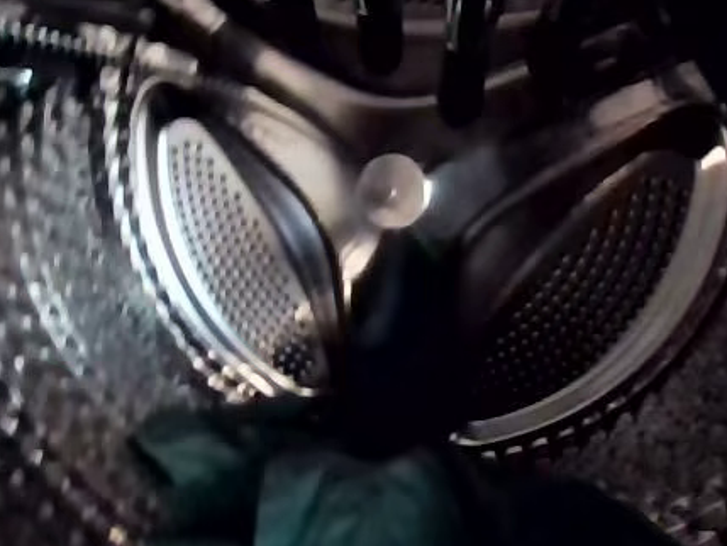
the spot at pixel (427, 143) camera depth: 0.122 meters
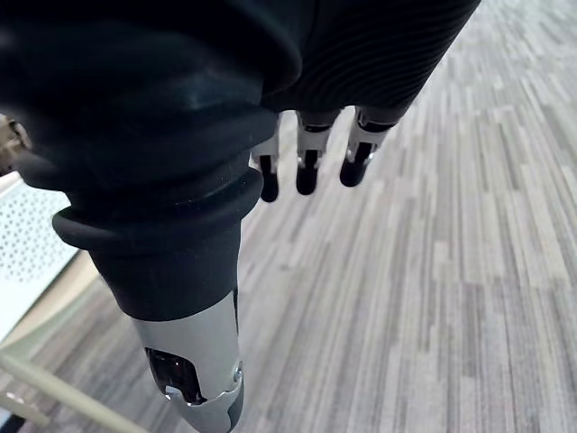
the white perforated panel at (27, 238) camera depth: 0.471 meters
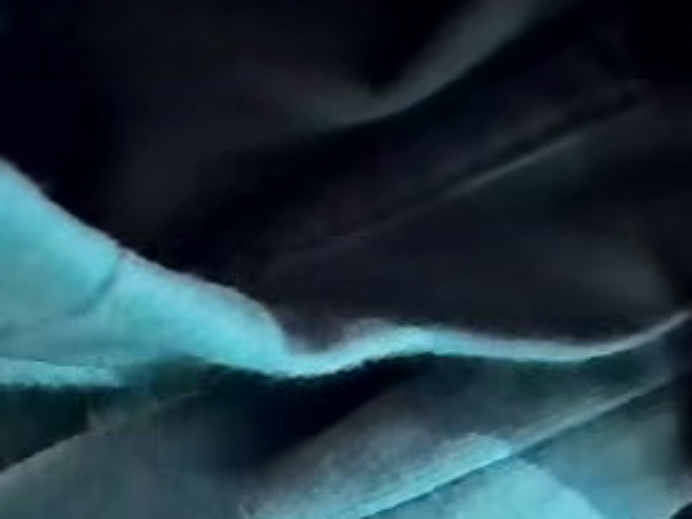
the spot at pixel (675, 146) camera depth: 0.075 meters
